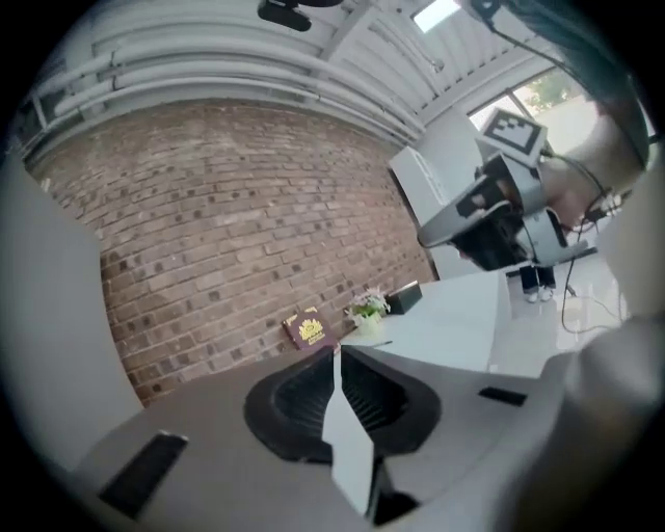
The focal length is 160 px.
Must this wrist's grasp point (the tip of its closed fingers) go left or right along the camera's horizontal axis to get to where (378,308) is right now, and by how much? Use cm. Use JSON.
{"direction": "right", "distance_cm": 18.3}

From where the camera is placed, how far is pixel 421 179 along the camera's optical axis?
120.6cm

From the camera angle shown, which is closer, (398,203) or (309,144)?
(309,144)

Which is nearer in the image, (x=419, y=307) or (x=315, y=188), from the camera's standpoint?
(x=419, y=307)

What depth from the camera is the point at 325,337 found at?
1.930 ft

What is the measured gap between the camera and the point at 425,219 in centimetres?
129.8

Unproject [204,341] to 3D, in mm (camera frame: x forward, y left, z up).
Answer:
(436, 467, -275)

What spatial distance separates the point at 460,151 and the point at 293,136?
2.346 m

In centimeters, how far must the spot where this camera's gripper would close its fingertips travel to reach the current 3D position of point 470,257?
16.3

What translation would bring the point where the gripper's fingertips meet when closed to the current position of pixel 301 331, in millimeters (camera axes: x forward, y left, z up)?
(457, 130, -203)

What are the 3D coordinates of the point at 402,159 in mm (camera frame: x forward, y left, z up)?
(1267, -665, 1024)

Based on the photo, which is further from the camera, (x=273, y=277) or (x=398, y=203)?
(x=398, y=203)

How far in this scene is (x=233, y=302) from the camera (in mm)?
528

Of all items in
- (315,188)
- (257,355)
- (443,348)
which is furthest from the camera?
(315,188)

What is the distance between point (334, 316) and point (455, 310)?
0.532 metres

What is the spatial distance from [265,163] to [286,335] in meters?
0.880

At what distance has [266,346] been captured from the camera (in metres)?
0.550

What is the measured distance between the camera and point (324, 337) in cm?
58.7

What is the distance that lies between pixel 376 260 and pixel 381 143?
1.648 m

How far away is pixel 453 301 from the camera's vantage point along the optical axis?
570 mm

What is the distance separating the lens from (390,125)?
1.557 m

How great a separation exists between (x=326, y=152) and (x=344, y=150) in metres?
0.228

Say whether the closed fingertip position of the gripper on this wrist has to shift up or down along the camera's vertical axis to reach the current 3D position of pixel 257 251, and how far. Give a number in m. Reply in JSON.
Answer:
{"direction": "up", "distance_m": 0.111}

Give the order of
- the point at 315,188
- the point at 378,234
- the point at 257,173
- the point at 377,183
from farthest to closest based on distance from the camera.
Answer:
the point at 377,183 → the point at 378,234 → the point at 315,188 → the point at 257,173

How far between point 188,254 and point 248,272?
0.830 feet

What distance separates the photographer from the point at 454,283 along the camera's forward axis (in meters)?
0.745

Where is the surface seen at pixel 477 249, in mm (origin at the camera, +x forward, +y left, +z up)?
(136, -158, 17)
